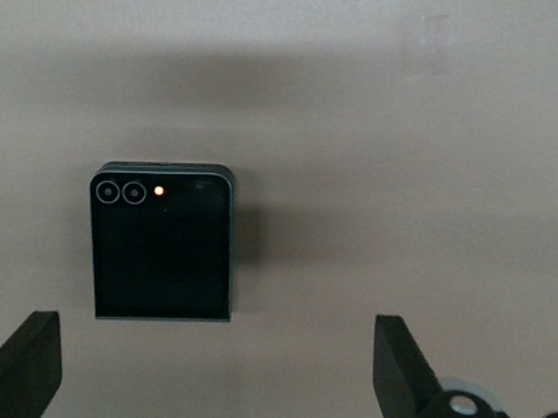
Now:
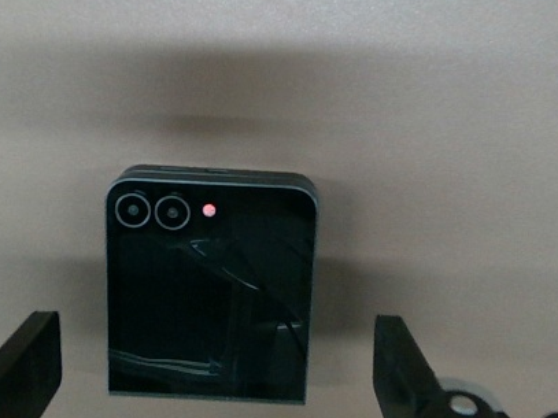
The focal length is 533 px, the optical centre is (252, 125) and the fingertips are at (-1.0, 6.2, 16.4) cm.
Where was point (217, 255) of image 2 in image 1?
[165, 220]
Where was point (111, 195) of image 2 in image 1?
[93, 182]
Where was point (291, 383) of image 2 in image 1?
[219, 307]
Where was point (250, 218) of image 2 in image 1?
[187, 194]
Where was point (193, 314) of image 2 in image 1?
[152, 261]
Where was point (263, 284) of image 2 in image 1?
[197, 238]
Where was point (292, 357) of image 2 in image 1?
[219, 289]
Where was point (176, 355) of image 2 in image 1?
[141, 290]
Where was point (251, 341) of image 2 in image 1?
[191, 279]
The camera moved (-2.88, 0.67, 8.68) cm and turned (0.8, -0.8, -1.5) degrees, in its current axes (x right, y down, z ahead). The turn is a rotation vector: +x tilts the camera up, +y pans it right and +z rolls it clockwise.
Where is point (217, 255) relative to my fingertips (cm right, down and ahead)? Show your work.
In image 1: (165, 220)
Lens distortion: small
Without the rotation = (165, 220) rotated by (-0.8, 0.8, 1.5) degrees = (170, 225)
Parallax in x = 170 − 217 = -47 px
Pixels from centre = 170 − 252 = -82 px
Depth = (focal length × move right − pixels from centre × move ahead) ÷ parallax = (533 × (-2.88) − (-82) × 8.68) ÷ (-47) = (-1535.04 − (-711.76)) ÷ (-47) = -823.28 ÷ (-47) = 17.5 cm
Right of the camera = (x − centre x) × depth ÷ focal length = (217 − 252) × 17.5 ÷ 533 = -1.1 cm
Down from the camera = (y − centre y) × depth ÷ focal length = (255 − 125) × 17.5 ÷ 533 = 4.3 cm
From the fingertips = (right, down, depth) − fingertips = (-1.1, 4.3, 17.5) − (-1.0, 6.2, 16.4) = (-0.1, -1.9, 1.1) cm
Between the fingers? maybe
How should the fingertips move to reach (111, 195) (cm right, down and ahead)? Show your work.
In image 1: (93, 182)
Lens distortion: small
Without the rotation = (93, 182) rotated by (-0.8, 0.8, 1.5) degrees = (99, 185)
Parallax in x = 99 − 111 = -12 px
Pixels from centre = 99 − 252 = -153 px
Depth = (focal length × move right − pixels from centre × move ahead) ÷ parallax = (533 × (-2.88) − (-153) × 8.68) ÷ (-12) = (-1535.04 − (-1328.04)) ÷ (-12) = -207 ÷ (-12) = 17.2 cm
Right of the camera = (x − centre x) × depth ÷ focal length = (111 − 252) × 17.2 ÷ 533 = -4.6 cm
Down from the camera = (y − centre y) × depth ÷ focal length = (195 − 125) × 17.2 ÷ 533 = 2.3 cm
From the fingertips = (right, down, depth) − fingertips = (-4.6, 2.3, 17.2) − (-1.0, 6.2, 16.4) = (-3.6, -3.9, 0.8) cm
Between the fingers? no
